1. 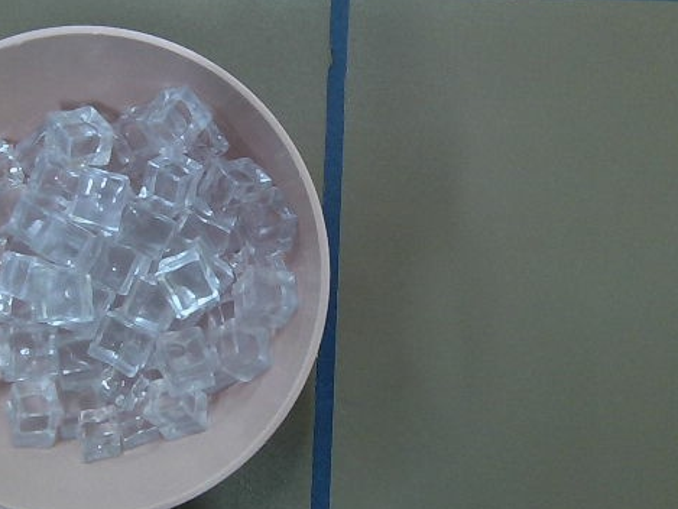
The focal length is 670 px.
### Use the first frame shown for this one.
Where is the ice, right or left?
left

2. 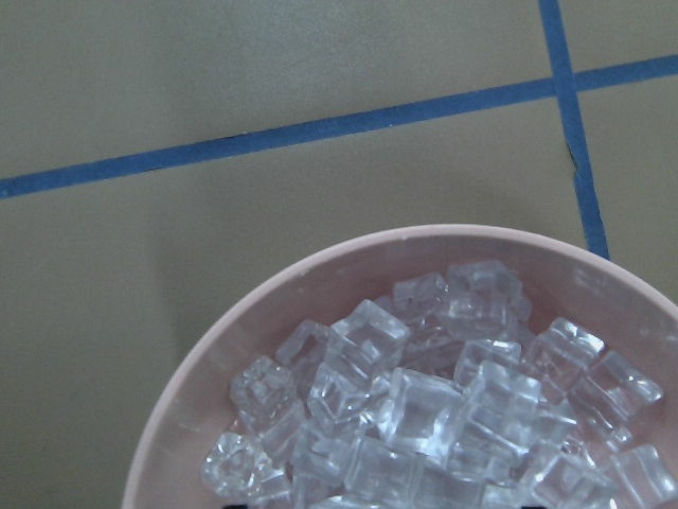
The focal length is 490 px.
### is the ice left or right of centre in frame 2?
right

